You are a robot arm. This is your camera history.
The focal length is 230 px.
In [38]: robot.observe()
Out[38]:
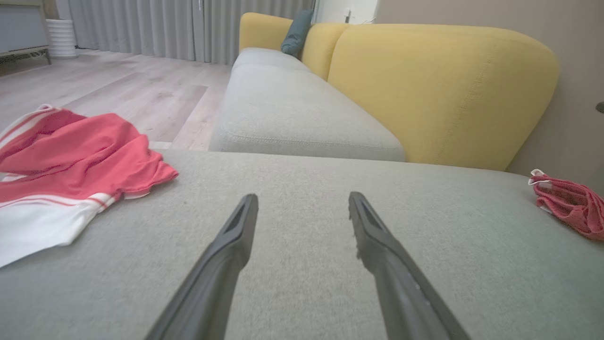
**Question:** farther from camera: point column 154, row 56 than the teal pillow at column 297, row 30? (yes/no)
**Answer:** yes

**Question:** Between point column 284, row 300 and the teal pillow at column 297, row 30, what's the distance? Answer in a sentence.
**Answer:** The distance of point column 284, row 300 from the teal pillow at column 297, row 30 is about 96.5 inches.

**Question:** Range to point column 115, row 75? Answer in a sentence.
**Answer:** Looking through the camera, point column 115, row 75 is about 79.1 inches away.

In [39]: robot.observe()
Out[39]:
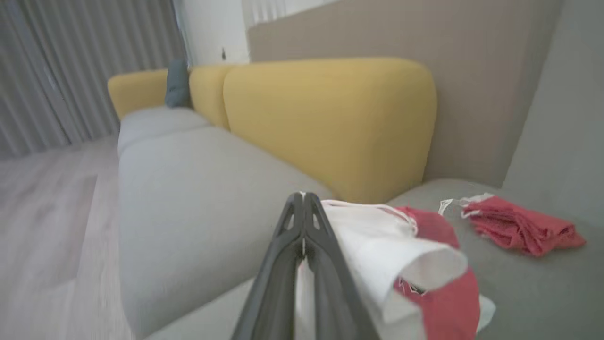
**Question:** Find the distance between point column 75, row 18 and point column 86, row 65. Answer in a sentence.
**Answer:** Taking depth into account, point column 75, row 18 and point column 86, row 65 are 18.7 inches apart.

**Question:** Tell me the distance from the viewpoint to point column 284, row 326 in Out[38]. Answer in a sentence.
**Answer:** The estimated depth of point column 284, row 326 in Out[38] from the camera is 6.8 inches.

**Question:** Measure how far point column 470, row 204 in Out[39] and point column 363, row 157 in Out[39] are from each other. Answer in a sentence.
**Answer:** distance from point column 470, row 204 in Out[39] to point column 363, row 157 in Out[39] is roughly 10.4 inches

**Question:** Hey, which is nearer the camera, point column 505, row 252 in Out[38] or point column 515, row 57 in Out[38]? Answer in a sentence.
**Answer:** Of point column 505, row 252 in Out[38] and point column 515, row 57 in Out[38], nearest the camera position is point column 505, row 252 in Out[38].

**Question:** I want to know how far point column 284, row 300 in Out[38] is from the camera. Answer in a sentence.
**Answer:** The distance from the camera to point column 284, row 300 in Out[38] is 7.5 inches.

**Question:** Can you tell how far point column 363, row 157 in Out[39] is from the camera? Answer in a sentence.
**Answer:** The distance from the camera to point column 363, row 157 in Out[39] comes out to 24.4 inches.

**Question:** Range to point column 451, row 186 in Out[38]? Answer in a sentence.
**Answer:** The range from the camera to point column 451, row 186 in Out[38] is 15.9 inches.

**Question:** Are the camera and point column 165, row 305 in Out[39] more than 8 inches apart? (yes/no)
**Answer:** yes

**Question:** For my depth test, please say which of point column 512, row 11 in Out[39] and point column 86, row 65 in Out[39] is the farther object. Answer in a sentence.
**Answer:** Between point column 86, row 65 in Out[39] and point column 512, row 11 in Out[39], the one that lies farther from the camera is point column 86, row 65 in Out[39].

